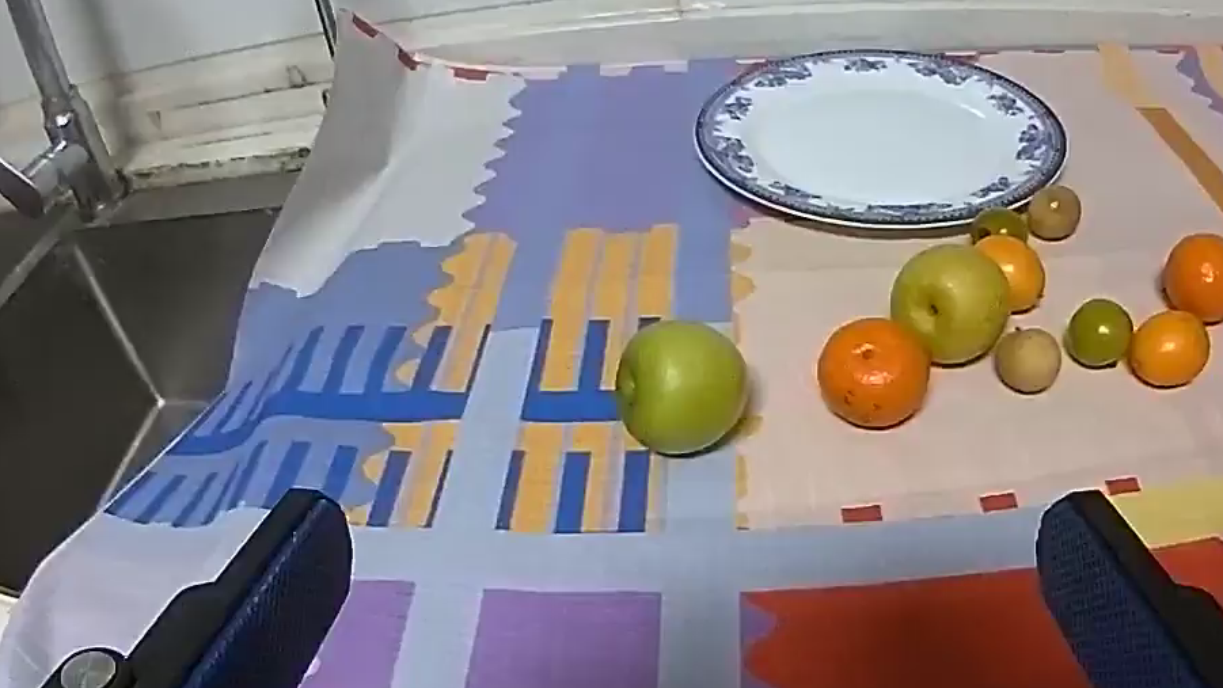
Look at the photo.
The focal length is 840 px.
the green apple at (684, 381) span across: 5 cm.
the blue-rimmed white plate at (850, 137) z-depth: 49 cm.
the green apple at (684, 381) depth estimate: 29 cm.
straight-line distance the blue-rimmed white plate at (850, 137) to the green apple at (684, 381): 25 cm.
